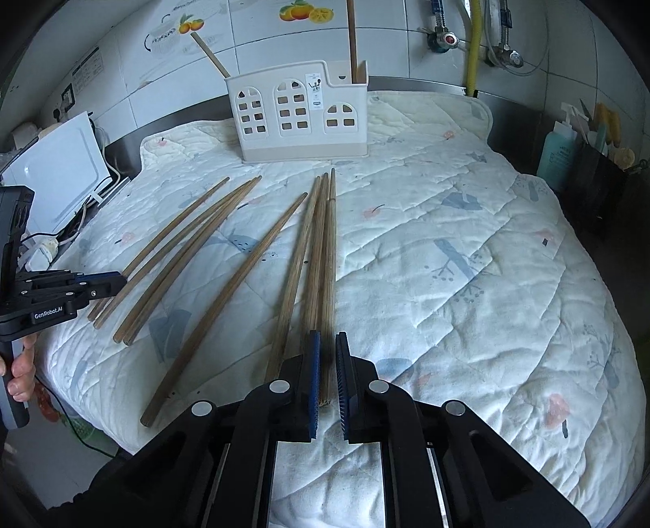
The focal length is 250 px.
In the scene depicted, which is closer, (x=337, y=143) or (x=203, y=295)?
(x=203, y=295)

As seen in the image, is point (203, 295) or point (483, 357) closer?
point (483, 357)

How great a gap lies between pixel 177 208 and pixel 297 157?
0.176m

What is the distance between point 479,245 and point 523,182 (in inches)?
7.25

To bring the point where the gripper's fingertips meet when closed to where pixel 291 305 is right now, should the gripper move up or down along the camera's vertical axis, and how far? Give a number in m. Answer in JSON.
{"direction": "up", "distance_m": 0.019}

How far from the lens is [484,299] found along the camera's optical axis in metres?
0.138

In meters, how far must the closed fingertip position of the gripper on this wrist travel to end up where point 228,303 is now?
0.073

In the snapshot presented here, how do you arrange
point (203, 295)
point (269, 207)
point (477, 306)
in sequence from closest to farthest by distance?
point (477, 306), point (203, 295), point (269, 207)

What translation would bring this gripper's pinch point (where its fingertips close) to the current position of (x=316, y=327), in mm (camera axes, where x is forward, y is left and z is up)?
(9, 5, 8)

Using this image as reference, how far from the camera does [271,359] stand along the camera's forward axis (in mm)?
127

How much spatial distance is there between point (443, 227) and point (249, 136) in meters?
0.291

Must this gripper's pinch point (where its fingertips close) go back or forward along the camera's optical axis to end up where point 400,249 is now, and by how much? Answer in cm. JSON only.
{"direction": "forward", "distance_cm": 4.8}

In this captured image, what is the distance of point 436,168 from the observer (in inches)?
10.93

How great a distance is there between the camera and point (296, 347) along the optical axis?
0.133 m

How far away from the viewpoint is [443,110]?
0.346m

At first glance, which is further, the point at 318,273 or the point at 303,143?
the point at 303,143

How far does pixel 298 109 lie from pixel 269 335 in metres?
0.282

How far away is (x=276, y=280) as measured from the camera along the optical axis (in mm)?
168

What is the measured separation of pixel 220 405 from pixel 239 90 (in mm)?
358

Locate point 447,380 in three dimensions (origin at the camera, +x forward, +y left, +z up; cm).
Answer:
(10.8, -6.2, -5.3)

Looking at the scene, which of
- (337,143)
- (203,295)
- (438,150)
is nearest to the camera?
(203,295)

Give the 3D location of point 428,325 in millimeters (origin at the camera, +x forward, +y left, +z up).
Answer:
(133, -60, -28)

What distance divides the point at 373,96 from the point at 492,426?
18.67 inches

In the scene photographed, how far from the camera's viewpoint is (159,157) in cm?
45.6

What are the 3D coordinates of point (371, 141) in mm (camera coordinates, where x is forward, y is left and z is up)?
(362, -77, 221)

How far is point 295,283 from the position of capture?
0.529 feet

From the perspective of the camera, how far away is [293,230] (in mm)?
205
